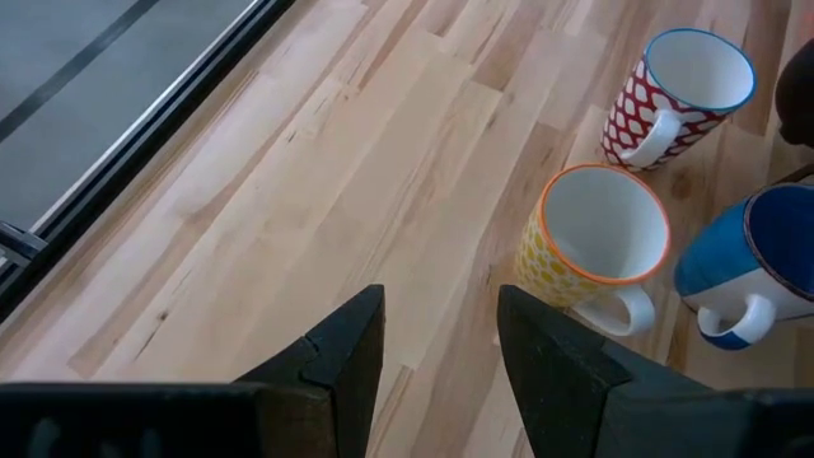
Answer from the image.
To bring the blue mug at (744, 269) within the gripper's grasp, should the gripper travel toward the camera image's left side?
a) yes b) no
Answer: b) no
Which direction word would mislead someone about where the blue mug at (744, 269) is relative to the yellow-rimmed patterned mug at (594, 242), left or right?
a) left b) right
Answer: a) left
